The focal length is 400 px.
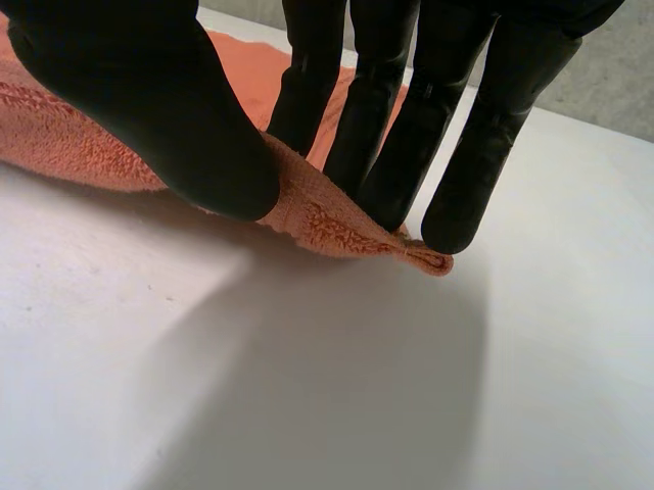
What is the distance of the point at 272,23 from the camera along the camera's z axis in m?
0.664
